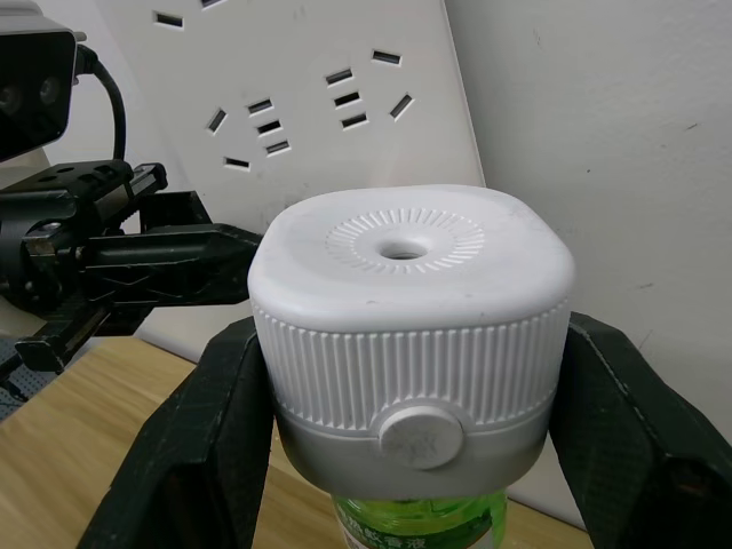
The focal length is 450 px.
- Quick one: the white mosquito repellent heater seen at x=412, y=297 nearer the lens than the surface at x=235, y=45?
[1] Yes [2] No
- [1]
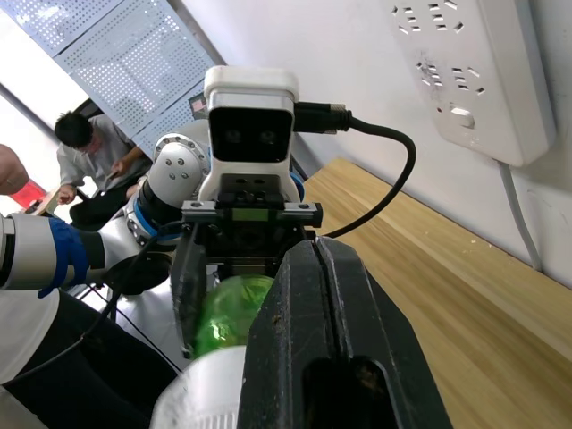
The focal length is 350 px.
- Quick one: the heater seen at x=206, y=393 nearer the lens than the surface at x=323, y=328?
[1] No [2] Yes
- [1]
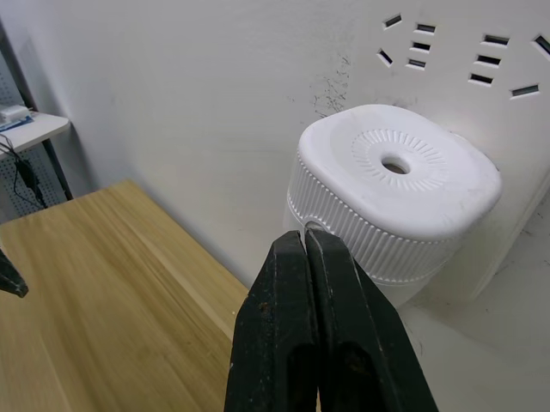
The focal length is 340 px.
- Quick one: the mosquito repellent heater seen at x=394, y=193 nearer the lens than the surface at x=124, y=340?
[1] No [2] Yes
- [2]
